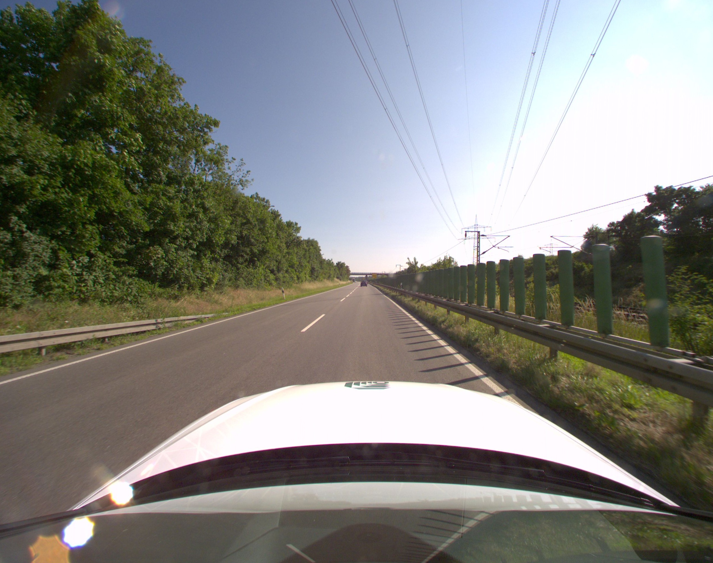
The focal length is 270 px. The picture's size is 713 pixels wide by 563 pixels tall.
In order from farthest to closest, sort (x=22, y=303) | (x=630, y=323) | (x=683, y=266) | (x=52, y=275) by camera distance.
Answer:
(x=683, y=266), (x=52, y=275), (x=22, y=303), (x=630, y=323)

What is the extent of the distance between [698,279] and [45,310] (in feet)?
146

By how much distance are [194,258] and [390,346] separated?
15.1 metres

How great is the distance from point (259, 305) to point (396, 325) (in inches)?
431

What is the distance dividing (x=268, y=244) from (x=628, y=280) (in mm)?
41769

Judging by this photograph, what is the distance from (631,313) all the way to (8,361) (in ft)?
43.3

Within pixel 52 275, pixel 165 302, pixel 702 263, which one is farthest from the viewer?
pixel 702 263

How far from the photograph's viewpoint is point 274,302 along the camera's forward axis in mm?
19771

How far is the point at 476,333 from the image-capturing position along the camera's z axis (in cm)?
664

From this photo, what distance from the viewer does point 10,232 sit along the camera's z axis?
8.16 m

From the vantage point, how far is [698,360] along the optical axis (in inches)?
98.2

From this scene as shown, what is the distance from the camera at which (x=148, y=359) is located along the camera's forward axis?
18.0ft

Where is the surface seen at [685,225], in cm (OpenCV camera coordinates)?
(3555, -598, 2824)

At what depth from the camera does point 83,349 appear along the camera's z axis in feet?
21.1

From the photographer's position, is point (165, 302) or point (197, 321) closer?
point (197, 321)

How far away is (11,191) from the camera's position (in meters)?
7.87

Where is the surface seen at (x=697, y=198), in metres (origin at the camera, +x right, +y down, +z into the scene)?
(37.03, -8.90, 28.37)

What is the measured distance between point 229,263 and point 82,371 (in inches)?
680

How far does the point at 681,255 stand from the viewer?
102ft

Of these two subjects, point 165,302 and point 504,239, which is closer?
point 165,302

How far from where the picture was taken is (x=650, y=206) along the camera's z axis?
104 ft

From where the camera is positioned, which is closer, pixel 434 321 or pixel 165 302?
pixel 434 321

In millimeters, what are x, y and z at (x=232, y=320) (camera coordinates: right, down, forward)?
(-4848, 1531, 10805)
